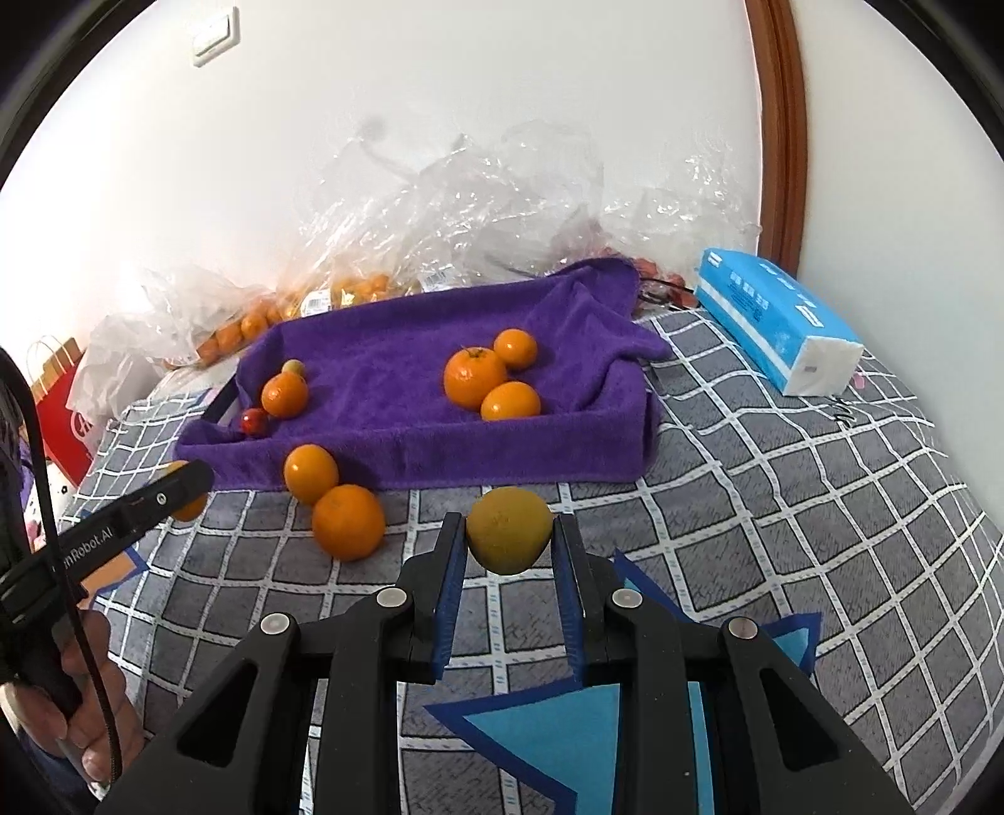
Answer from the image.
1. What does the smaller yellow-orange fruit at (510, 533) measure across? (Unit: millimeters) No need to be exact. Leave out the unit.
26
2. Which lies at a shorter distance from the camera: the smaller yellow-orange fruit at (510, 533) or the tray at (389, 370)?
smaller yellow-orange fruit
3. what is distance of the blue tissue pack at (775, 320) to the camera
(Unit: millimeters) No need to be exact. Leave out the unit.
224
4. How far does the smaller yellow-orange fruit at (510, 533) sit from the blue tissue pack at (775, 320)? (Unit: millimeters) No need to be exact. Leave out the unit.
250
